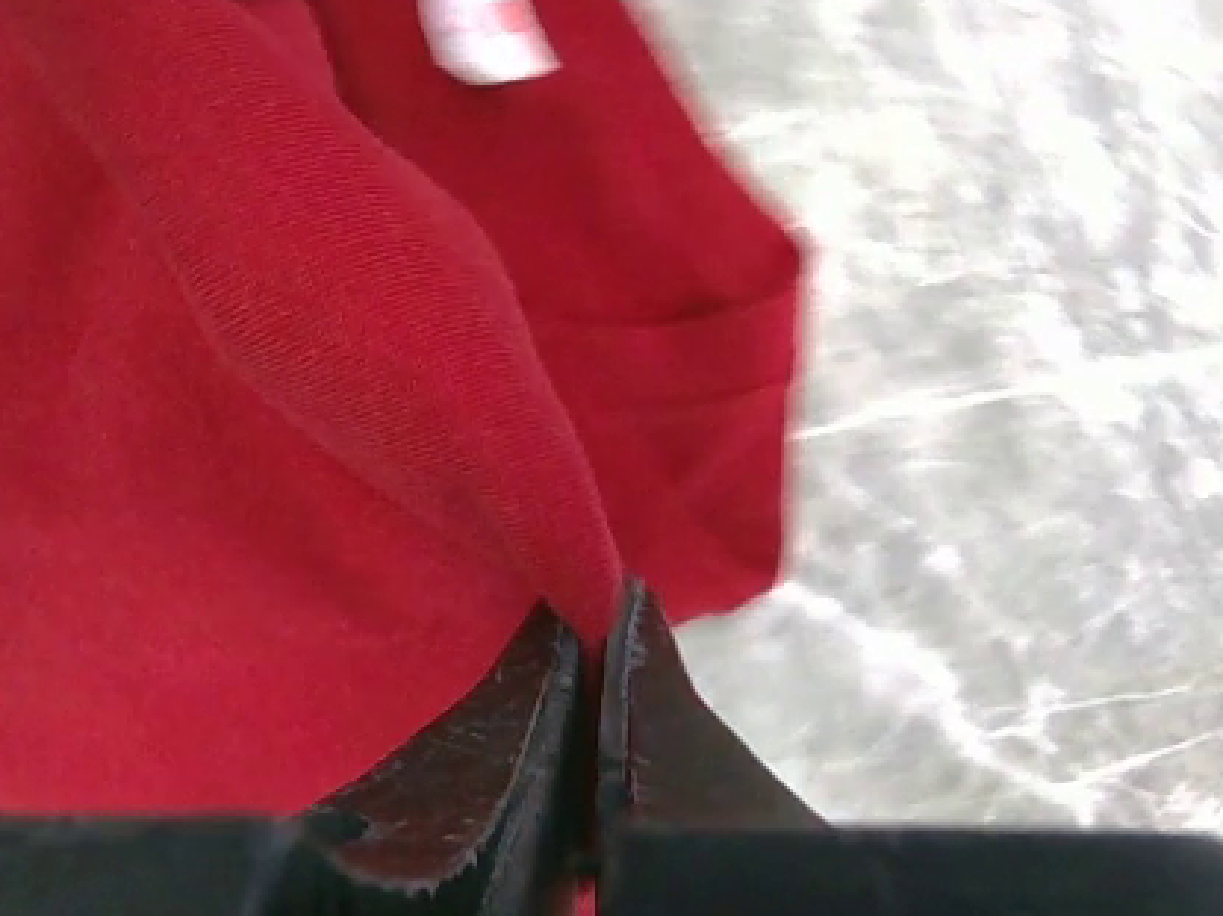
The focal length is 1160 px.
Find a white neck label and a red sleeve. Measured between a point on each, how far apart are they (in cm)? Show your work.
White neck label: pixel (484, 33), depth: about 24.6 cm
Red sleeve: pixel (319, 310), depth: about 15.4 cm
Offset in the image plane: about 7.2 cm
Depth offset = 24.6 - 15.4 = 9.2 cm
Total distance = sqrt(offset in the image plane^2 + depth offset^2) = sqrt(7.2^2 + 9.2^2) = 11.7 cm
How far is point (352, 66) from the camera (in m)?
0.24
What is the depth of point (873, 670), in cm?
30.8
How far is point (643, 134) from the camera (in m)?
0.26
